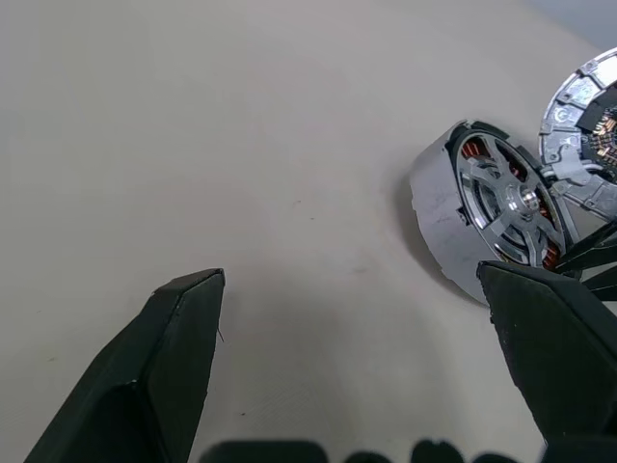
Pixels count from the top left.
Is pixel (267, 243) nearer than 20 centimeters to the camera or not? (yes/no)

Yes

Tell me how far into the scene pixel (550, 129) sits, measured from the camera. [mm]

Approx. 197 millimeters

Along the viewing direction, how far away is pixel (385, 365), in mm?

Approx. 134 millimeters

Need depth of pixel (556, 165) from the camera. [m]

Approx. 0.194 meters

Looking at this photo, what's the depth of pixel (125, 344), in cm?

Approx. 6.5 centimeters

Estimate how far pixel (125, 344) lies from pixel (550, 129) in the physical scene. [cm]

Approx. 21.8 centimeters

